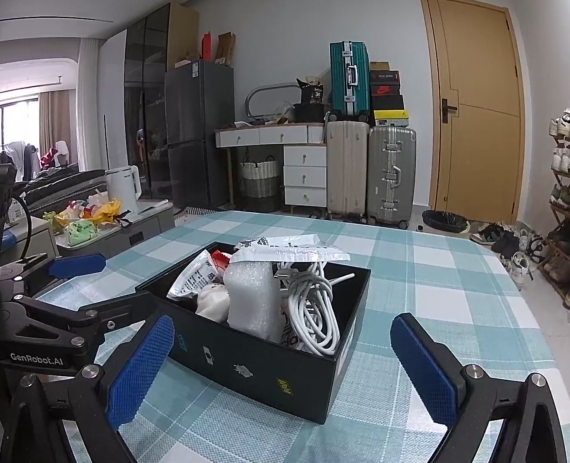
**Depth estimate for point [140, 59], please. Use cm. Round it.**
220 cm

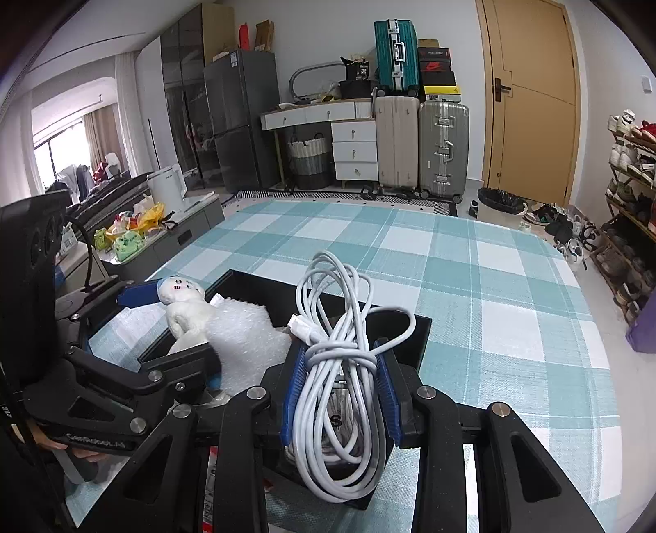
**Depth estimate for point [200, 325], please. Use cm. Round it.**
12 cm

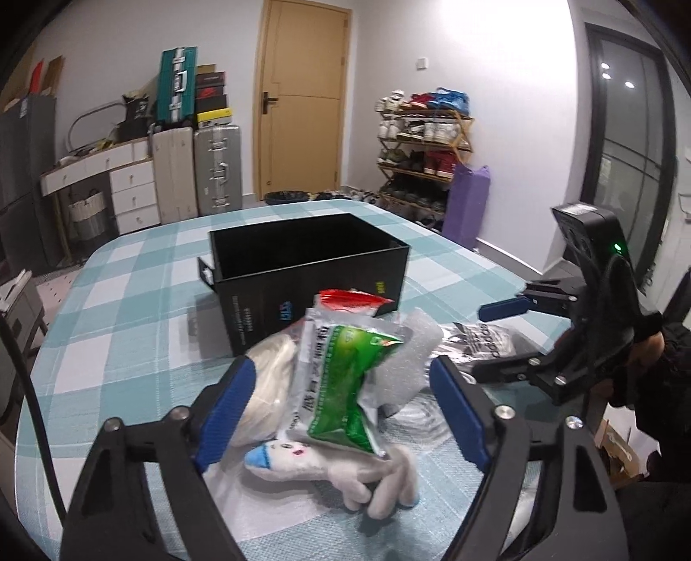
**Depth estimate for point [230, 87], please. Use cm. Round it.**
163 cm

